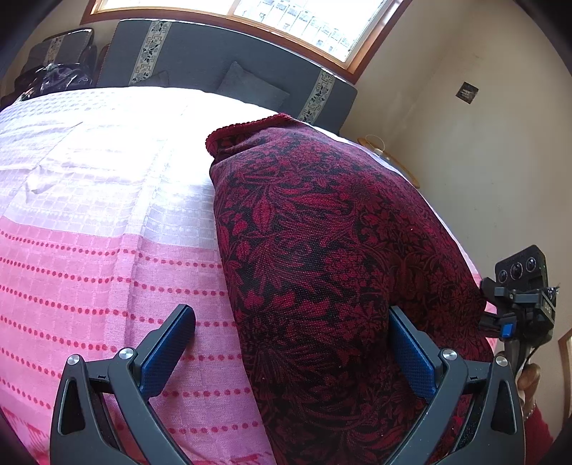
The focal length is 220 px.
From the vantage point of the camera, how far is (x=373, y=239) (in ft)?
0.347

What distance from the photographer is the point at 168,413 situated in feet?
0.232

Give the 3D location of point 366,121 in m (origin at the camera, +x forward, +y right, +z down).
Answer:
(1.540, 0.653, -0.999)

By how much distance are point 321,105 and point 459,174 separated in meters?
1.139

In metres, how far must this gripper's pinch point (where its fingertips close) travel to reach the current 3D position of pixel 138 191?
0.147

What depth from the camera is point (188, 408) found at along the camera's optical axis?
78 millimetres

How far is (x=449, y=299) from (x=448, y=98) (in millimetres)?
2062

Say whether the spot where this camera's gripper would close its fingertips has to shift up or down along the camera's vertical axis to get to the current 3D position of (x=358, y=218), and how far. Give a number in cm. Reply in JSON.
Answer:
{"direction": "up", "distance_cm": 4.7}

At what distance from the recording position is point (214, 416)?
81mm

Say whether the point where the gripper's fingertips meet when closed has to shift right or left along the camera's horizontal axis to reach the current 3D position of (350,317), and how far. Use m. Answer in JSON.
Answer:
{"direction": "right", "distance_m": 0.027}

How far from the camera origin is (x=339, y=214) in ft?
0.349

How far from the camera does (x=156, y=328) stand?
9.8 centimetres

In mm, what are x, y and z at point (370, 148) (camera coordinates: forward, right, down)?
(1273, 543, -613)

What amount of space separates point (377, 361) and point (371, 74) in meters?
1.846

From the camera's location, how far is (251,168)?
0.123 m

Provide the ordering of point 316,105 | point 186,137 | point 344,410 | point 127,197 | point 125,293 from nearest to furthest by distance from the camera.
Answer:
1. point 344,410
2. point 125,293
3. point 127,197
4. point 186,137
5. point 316,105

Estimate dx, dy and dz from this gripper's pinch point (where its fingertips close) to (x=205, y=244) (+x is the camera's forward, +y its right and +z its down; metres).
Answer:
(0.021, -0.059, -0.034)

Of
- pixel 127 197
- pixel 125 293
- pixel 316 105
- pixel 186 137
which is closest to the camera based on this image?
pixel 125 293

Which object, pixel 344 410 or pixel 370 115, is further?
pixel 370 115

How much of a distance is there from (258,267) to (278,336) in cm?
3.2

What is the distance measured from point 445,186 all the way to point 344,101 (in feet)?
3.249

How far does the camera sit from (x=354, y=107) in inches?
55.84

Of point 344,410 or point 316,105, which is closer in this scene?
point 344,410

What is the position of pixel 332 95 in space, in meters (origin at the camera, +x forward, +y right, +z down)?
(1.129, 0.281, -0.917)

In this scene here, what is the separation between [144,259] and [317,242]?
107mm

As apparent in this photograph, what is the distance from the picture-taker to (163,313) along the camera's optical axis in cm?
10.6
